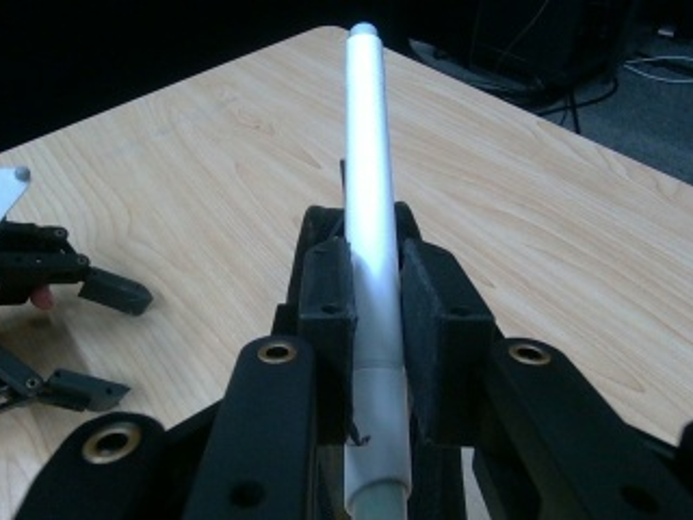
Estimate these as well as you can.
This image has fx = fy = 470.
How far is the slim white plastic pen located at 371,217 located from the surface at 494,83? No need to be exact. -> approx. 167cm
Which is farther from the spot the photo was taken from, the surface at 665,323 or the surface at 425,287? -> the surface at 665,323
